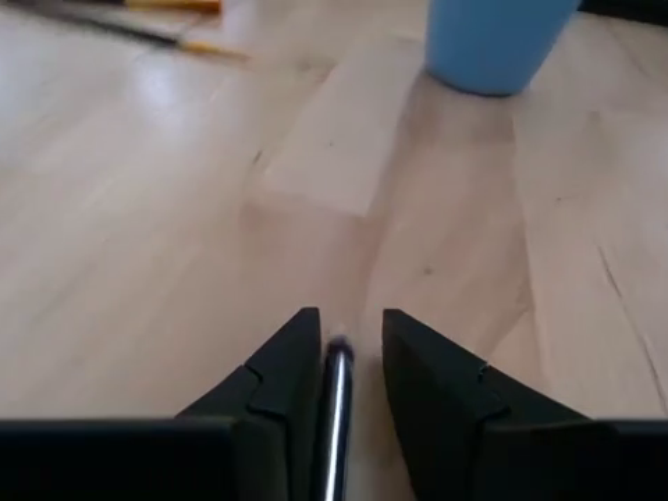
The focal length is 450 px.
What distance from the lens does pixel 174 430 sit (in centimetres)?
3.4

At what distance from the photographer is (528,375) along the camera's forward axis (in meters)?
0.12

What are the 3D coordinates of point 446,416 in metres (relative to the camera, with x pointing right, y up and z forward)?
(0.017, -0.025, 0.068)

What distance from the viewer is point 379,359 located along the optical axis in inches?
4.52

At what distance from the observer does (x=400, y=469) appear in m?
0.10

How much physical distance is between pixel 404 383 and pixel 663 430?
0.05 metres

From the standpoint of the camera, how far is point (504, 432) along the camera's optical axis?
5.3cm

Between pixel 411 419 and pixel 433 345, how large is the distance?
1.5 cm

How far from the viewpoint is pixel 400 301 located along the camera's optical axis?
130 mm

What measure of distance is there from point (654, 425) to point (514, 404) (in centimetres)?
2.7

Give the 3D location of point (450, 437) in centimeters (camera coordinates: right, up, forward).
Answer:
(1.7, -2.8, 6.7)

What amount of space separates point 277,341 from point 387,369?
1.03 inches

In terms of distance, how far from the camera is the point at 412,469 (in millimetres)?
86

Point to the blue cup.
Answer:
(496, 41)

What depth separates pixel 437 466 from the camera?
72 mm
